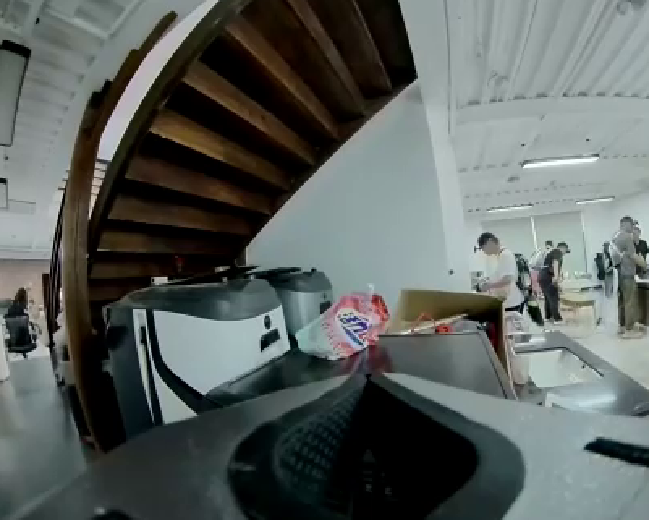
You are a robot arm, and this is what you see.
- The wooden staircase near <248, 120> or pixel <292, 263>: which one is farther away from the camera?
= pixel <292, 263>
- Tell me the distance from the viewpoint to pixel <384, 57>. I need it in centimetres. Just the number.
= 140
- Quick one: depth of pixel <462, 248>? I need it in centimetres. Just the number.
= 209
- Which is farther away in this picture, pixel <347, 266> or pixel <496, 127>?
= pixel <496, 127>
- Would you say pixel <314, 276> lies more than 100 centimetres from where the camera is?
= Yes
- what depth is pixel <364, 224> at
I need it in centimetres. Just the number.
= 180
